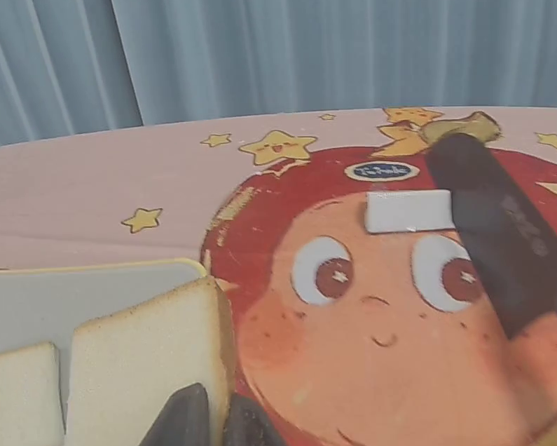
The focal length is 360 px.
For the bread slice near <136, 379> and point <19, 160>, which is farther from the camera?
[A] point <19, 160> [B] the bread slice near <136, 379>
A
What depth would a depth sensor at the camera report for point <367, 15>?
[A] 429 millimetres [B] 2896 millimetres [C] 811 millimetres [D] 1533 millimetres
C
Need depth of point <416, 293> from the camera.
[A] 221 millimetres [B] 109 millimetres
A
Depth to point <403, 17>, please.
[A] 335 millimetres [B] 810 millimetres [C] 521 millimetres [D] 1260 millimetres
B
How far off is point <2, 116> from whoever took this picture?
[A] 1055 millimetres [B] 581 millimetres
A
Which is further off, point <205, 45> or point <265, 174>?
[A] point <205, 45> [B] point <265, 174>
A
